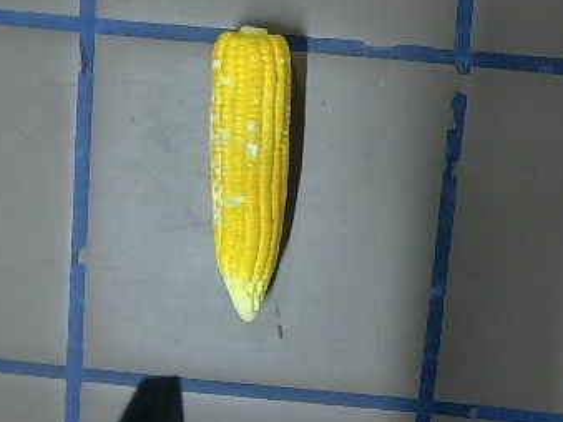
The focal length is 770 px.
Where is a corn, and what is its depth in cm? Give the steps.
Pixel: (253, 63)
Edges: (243, 318), (252, 29)
Span in the image = sqrt((252 - 243)**2 + (318 - 29)**2) = 289 px
Physical span ~ 18.9 cm
Depth = focal length * physical span / span in the image = 770 * 18.9 / 289 = 50.4 cm
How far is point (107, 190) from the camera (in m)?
0.505
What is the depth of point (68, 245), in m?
0.511
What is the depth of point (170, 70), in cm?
49.1
